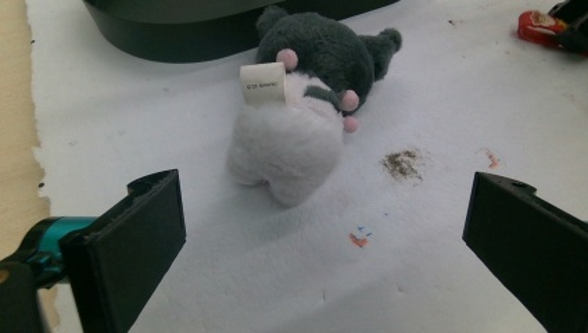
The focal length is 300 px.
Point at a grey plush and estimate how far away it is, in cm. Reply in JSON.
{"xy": [344, 57], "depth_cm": 14.4}
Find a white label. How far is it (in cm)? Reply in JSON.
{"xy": [264, 75], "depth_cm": 11.5}
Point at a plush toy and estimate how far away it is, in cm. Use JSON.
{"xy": [286, 143], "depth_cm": 11.5}
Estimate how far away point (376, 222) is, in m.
0.152
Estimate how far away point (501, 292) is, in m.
0.136
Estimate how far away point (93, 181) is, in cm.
15.7
